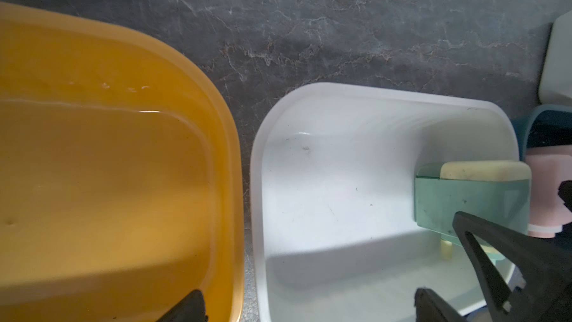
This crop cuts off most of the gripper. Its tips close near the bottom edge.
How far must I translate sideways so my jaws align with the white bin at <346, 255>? 1.5 in to the right
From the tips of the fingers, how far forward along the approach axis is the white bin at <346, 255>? approximately 3.5 in
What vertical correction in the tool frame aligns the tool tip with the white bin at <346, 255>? 2.4 in down
